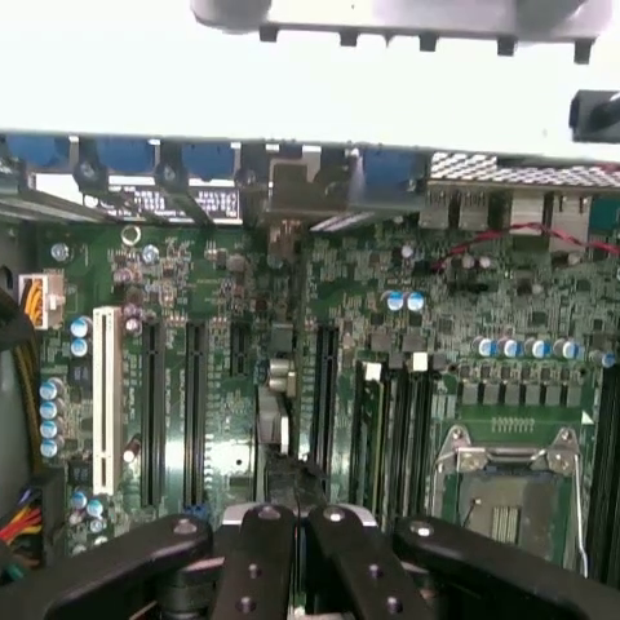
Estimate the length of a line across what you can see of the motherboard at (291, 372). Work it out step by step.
True size ≈ 27.7 cm
Opposite edges: (42, 363), (611, 384)
Size in the image = sqrt((611 - 42)^2 + (384 - 363)^2) = 569 px
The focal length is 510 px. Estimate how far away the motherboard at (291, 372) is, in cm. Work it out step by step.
Depth = focal length * true size / size in the image = 510 * 27.7 / 569 = 24.8 cm
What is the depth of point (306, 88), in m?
0.086
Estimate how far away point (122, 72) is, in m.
0.085
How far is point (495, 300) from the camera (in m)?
0.245
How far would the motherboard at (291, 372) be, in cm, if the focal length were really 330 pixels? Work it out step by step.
Depth = focal length * true size / size in the image = 330 * 27.7 / 569 = 16.1 cm
